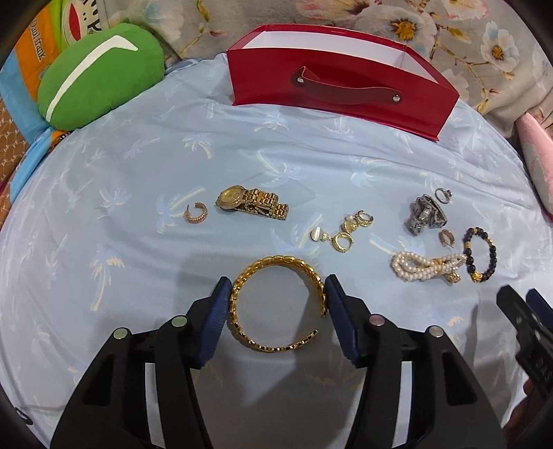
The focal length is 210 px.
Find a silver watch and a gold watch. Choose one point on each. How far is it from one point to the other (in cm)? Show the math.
Silver watch: at (425, 213), depth ≈ 14.2 cm
Gold watch: at (253, 203), depth ≈ 15.1 cm
Offset in the image plane ≈ 13.8 cm
Depth offset = 15.1 - 14.2 = 0.9 cm
Distance = √(offset in the image plane² + depth offset²) = √(13.8² + 0.9²) = 13.8 cm
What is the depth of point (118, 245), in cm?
13.7
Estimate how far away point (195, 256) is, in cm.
13.6
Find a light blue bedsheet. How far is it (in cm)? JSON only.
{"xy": [139, 242], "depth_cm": 14.0}
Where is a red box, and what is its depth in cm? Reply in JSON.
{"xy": [338, 93], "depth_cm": 20.4}
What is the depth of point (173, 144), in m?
0.21
